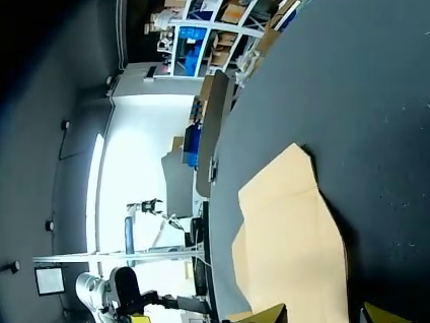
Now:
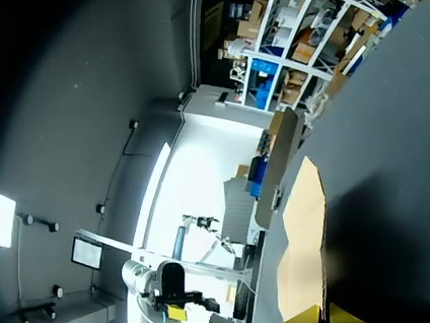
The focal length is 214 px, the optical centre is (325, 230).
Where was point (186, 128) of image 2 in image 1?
[116, 113]
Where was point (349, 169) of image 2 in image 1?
[277, 142]
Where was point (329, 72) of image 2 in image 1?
[260, 29]
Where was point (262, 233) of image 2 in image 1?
[205, 203]
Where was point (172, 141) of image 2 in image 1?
[105, 130]
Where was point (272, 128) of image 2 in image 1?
[203, 94]
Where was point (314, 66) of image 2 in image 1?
[245, 25]
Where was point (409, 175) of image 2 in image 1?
[337, 154]
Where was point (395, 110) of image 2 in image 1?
[321, 78]
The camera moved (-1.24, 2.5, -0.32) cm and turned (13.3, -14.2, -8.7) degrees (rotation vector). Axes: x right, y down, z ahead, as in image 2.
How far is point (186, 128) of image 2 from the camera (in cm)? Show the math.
Match in image 1: (116, 113)
Lens distortion: too large to triangulate
Estimated depth ≈ 293.3 cm
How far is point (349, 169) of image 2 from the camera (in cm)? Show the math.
Match in image 1: (277, 142)
Lens distortion: too large to triangulate
Estimated depth ≈ 23.9 cm
